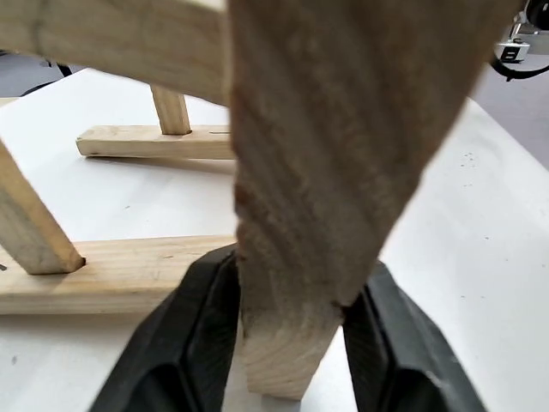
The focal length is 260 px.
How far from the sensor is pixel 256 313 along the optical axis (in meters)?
0.074

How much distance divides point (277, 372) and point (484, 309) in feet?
0.422

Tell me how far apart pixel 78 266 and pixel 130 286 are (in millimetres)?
34

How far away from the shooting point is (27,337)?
0.442 ft

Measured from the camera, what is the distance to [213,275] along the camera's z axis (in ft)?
0.230

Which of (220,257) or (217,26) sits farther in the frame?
(220,257)

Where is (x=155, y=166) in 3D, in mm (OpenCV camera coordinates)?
(-125, -59, 257)

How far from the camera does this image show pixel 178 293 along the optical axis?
0.065 m

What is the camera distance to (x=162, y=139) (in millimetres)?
246

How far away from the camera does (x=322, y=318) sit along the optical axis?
0.232 feet

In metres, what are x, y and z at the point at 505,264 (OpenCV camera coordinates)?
(0.147, 0.026, 0.171)

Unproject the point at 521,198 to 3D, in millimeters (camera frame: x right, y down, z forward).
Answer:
(203, -23, 219)

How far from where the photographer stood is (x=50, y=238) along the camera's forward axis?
115 millimetres

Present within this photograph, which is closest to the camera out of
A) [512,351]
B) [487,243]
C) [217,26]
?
[217,26]

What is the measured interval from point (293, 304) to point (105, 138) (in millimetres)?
279

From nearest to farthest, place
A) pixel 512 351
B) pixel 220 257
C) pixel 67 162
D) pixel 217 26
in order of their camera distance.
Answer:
pixel 217 26, pixel 220 257, pixel 512 351, pixel 67 162

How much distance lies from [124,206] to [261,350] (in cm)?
18.7

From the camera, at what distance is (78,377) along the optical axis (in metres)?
0.122

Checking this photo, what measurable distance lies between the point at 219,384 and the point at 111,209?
7.72 inches

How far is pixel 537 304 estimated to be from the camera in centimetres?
15.0

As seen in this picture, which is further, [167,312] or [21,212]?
[21,212]

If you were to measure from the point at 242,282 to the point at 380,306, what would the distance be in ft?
0.112

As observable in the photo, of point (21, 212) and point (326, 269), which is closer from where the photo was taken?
point (326, 269)
